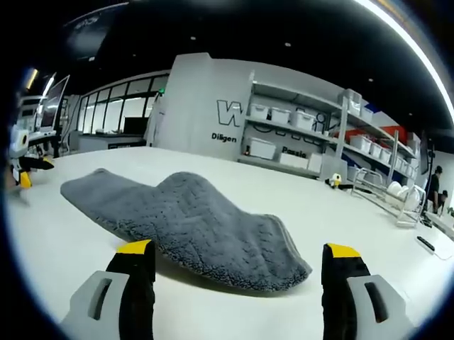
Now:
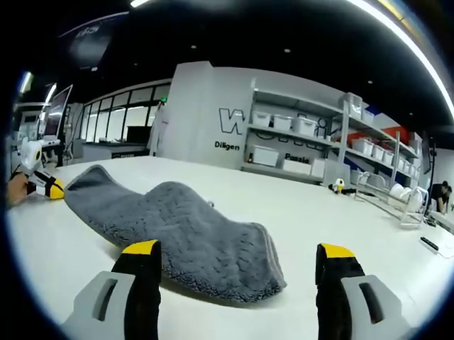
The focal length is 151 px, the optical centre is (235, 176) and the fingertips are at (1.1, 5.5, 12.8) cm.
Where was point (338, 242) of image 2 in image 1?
[342, 242]
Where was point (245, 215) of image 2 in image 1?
[251, 207]
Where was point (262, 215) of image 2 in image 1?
[265, 207]
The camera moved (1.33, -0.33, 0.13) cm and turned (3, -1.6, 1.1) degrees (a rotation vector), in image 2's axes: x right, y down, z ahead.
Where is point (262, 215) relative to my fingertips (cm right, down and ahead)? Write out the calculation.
Same point in image 1: (265, 207)
Lens distortion: small
Without the rotation = (265, 207) rotated by (-3, 1.6, -1.1) degrees = (270, 215)
Parallax in x = 270 - 262 = 8 px, too small to triangulate
Depth by eye ≈ 36.4 cm
Right of the camera ≈ 6.7 cm
Down from the camera ≈ 9.7 cm
Offset = (right, down, depth) - fingertips = (6.7, 9.7, 36.4) - (1.1, 5.5, 12.8) = (5.6, 4.2, 23.6) cm
Between the fingers? no
